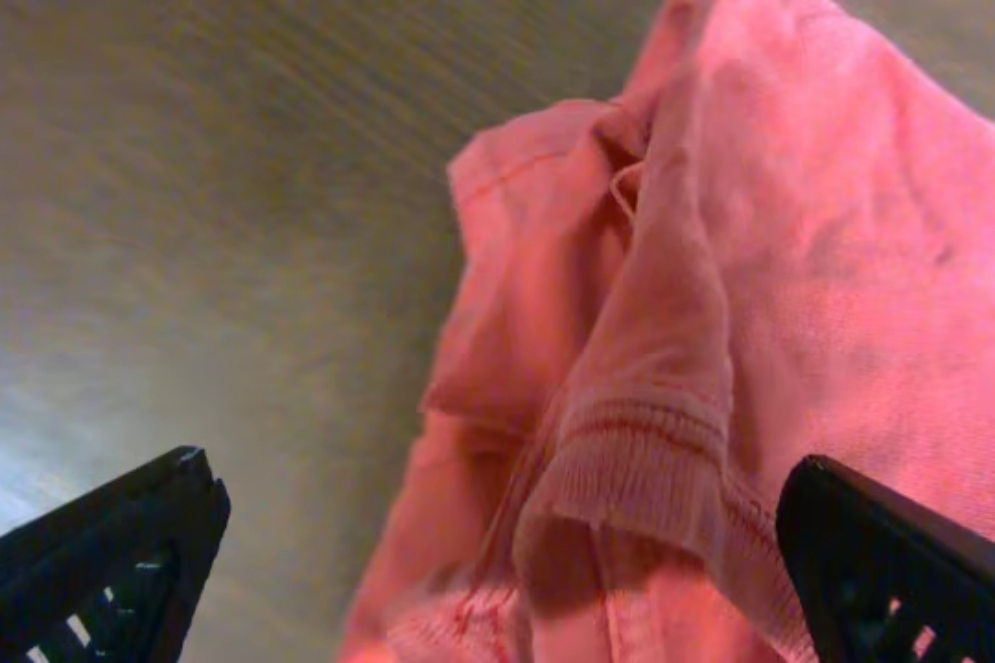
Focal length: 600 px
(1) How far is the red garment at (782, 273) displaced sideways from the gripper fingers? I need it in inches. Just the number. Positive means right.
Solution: 2.1
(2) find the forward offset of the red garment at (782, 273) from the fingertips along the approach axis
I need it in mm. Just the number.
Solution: 36
